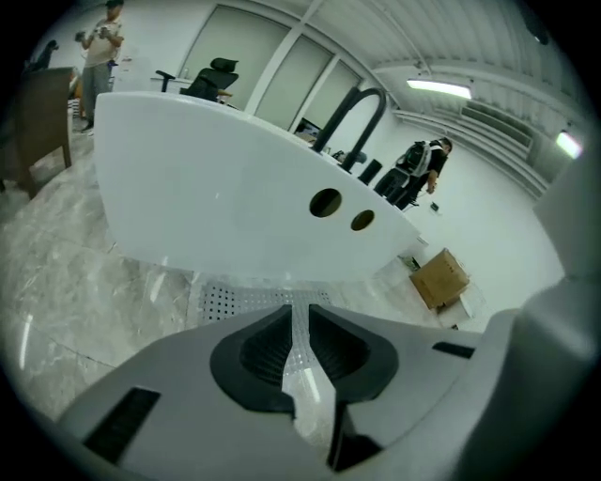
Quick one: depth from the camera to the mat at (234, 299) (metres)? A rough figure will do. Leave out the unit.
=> 0.51
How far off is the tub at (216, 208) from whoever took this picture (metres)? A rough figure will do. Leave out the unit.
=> 0.34
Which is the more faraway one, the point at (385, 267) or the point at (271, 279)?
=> point at (385, 267)
